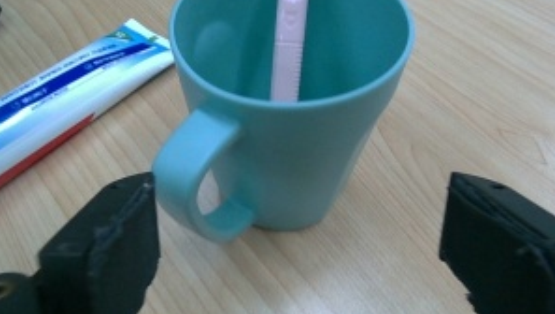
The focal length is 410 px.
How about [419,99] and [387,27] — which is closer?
[387,27]

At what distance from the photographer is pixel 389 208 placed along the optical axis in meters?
0.215

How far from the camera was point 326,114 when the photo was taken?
0.126 meters

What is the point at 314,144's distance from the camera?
139mm

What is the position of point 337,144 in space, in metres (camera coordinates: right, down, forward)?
(0.021, -0.004, 0.144)

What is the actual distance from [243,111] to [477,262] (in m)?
0.074

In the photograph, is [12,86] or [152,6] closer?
[12,86]

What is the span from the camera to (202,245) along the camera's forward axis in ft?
0.661

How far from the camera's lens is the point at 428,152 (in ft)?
0.778

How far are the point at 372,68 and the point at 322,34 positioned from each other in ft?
0.100

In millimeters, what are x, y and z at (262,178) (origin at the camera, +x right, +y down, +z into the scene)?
(-6, 9, 159)

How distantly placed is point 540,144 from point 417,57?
0.095 metres

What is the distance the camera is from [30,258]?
7.69 inches

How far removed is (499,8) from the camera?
1.046 ft

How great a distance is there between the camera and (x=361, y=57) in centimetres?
18.2

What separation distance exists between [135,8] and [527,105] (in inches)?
11.27

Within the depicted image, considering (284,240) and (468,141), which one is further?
(468,141)
